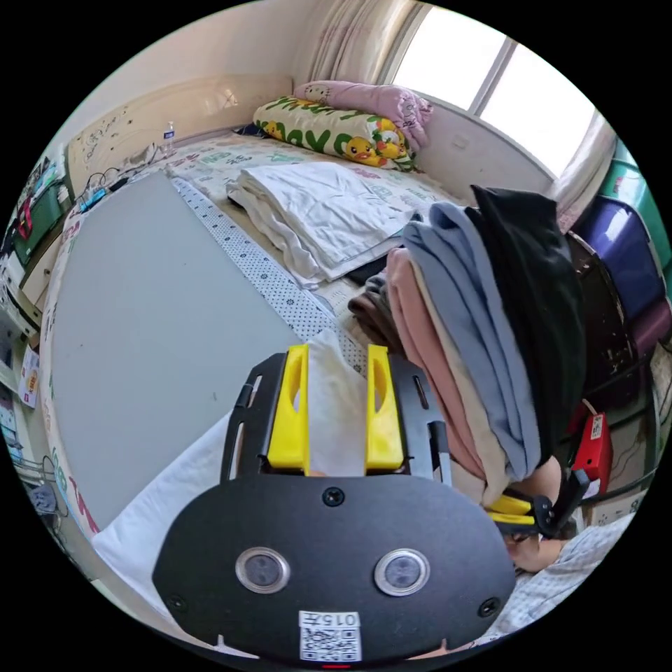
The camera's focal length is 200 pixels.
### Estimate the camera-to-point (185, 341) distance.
19.6 cm

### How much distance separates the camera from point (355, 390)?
20.8 cm

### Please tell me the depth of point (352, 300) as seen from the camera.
25.4 cm

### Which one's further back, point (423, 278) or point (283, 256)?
Point (283, 256)

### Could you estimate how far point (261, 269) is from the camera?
27.1 cm

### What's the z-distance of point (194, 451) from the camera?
14.9 cm

